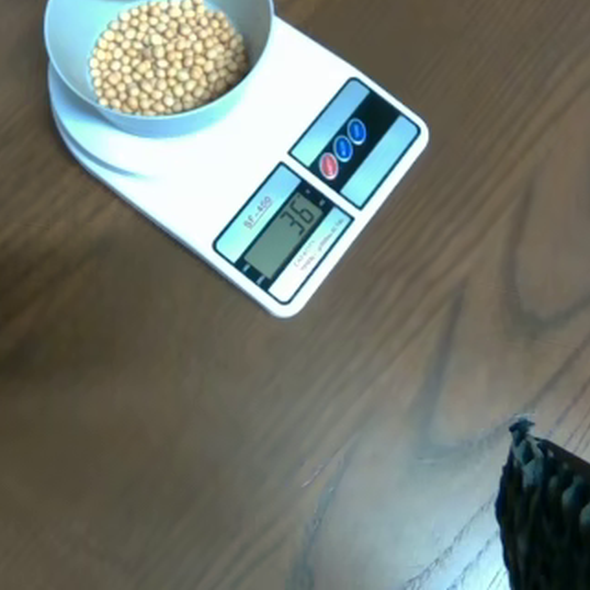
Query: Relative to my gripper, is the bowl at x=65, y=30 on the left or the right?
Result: left
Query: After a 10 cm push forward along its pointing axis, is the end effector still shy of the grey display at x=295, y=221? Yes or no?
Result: yes
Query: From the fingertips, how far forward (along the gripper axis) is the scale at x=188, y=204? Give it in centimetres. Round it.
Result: about 25 cm
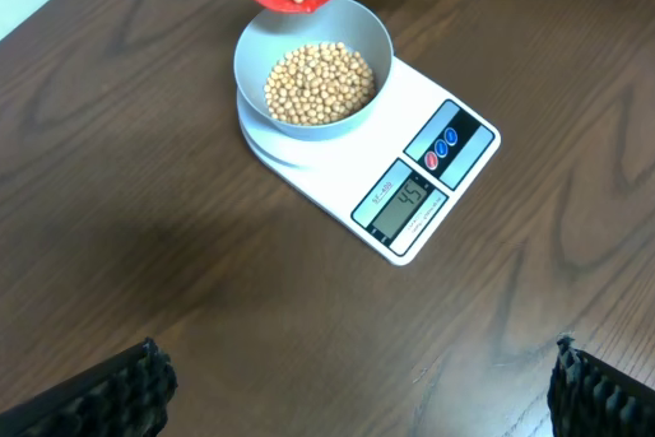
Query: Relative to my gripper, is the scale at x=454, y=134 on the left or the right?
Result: right
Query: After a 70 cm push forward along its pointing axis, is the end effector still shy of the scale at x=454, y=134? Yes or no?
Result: no
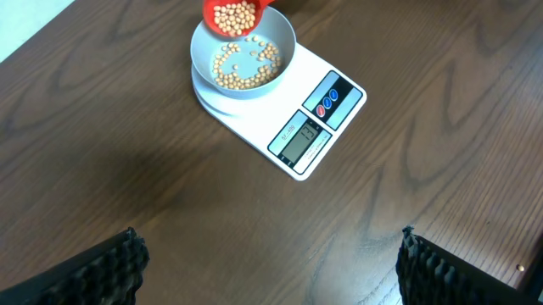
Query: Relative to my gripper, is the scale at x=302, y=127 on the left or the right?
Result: right
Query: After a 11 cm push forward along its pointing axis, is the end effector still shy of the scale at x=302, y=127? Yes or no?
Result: yes
